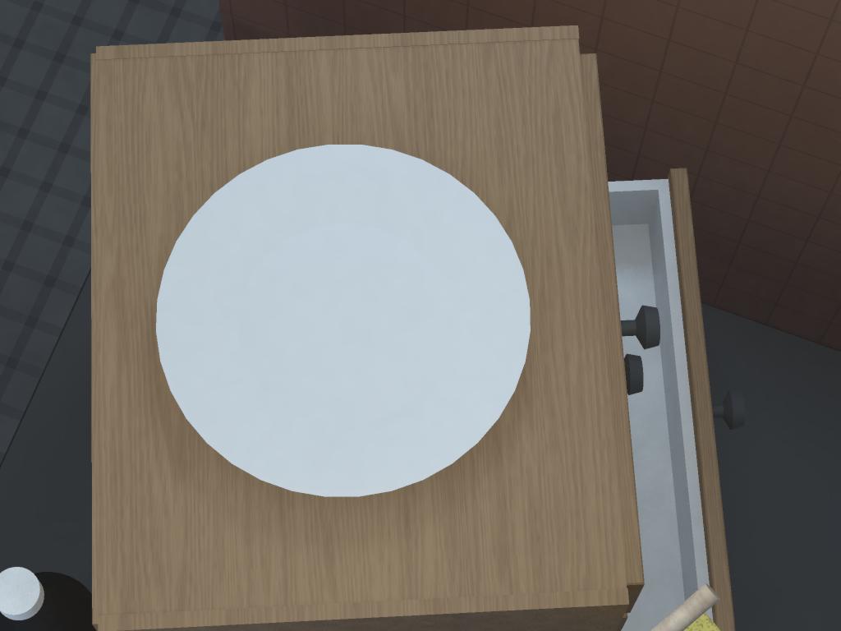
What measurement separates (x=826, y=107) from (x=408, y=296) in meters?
0.490

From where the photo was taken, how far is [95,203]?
4.274 feet

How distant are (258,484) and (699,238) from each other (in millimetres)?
791

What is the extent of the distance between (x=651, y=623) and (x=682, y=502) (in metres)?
0.089

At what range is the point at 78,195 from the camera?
2383mm

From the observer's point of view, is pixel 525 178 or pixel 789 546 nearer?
pixel 525 178

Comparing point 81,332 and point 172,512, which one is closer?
point 172,512

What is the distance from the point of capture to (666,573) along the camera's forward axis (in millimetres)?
1518

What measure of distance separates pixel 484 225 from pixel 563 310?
7.0 cm

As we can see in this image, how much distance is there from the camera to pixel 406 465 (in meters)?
1.235

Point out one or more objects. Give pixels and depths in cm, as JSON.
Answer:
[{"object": "plate", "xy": [342, 320], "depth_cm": 127.5}]

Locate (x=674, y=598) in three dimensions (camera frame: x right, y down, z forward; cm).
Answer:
(18.0, 20.1, 151.2)

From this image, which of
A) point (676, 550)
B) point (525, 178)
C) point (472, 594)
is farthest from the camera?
point (676, 550)

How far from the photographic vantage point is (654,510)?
1533 millimetres

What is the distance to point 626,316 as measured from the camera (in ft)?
5.193

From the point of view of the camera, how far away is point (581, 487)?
1.246 metres

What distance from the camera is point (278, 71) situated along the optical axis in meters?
1.334

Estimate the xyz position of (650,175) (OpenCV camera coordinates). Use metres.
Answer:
(0.200, -0.122, 1.849)
